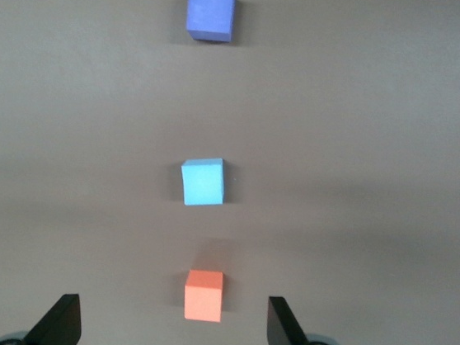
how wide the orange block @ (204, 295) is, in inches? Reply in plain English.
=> The orange block @ (204, 295) is approximately 2.6 inches in width.
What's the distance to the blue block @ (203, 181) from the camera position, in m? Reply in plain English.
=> The distance from the camera to the blue block @ (203, 181) is 0.485 metres.
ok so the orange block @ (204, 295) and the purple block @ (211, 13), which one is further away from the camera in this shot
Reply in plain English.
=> Comparing how far the orange block @ (204, 295) and the purple block @ (211, 13) are from the camera, the farther is the orange block.
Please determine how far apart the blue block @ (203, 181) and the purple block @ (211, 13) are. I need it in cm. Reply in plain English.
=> Going straight from the blue block @ (203, 181) to the purple block @ (211, 13) covers 23.1 centimetres.
